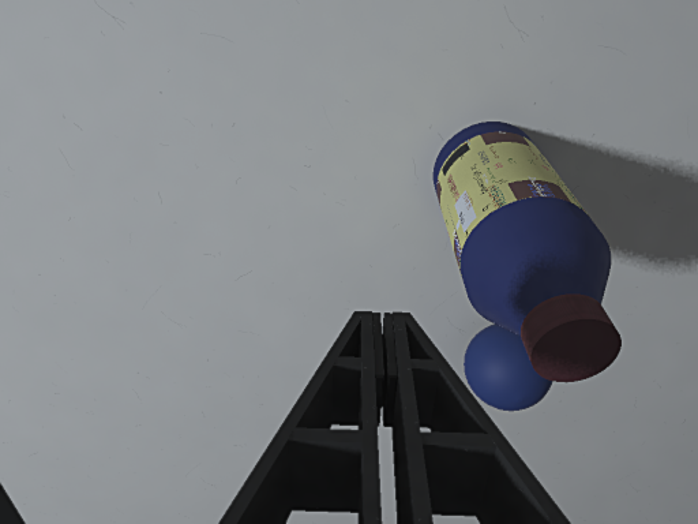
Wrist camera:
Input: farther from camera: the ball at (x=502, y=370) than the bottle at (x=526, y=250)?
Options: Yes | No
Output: Yes
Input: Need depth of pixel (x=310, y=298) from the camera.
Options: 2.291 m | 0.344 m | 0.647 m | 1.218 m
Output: 0.344 m
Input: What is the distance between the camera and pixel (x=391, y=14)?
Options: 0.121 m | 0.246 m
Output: 0.246 m
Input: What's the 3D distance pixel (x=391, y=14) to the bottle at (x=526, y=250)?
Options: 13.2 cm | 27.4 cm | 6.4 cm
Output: 13.2 cm
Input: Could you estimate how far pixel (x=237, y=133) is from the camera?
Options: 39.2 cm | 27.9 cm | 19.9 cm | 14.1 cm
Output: 27.9 cm
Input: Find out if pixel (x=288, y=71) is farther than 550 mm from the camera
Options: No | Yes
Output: No
